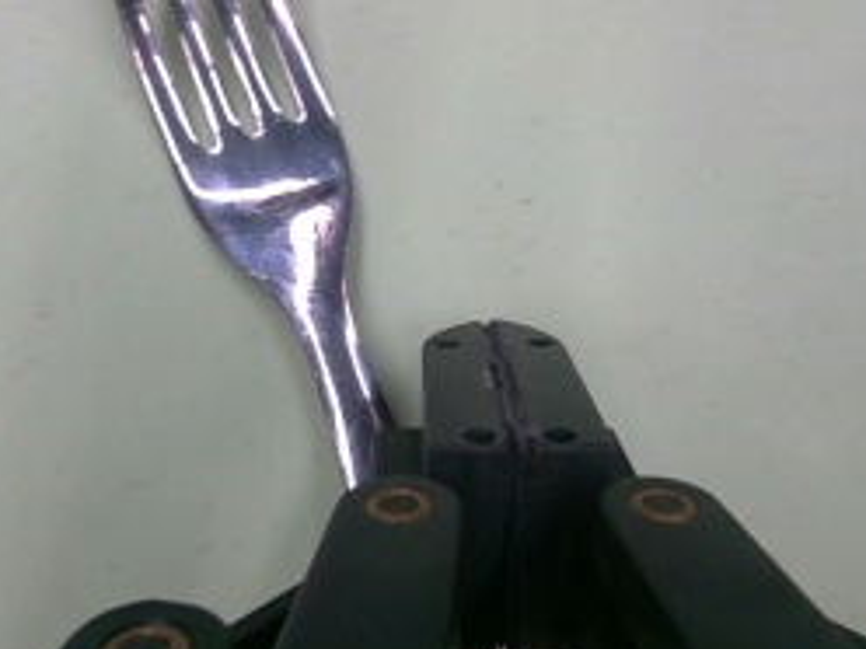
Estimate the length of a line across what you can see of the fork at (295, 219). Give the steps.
True size ≈ 2.1 cm
Opposite edges: (222, 249), (351, 197)
Size in the image = √((351 − 222)² + (249 − 197)²) = 139 px
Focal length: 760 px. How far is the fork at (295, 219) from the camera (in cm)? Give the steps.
Distance = focal length × true size / size in the image = 760 × 2.1 / 139 = 11.5 cm
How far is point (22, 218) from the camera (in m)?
0.110
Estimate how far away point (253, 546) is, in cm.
11.1
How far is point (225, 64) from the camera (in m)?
0.113
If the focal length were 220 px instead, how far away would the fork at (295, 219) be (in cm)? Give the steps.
Distance = focal length × true size / size in the image = 220 × 2.1 / 139 = 3.3 cm
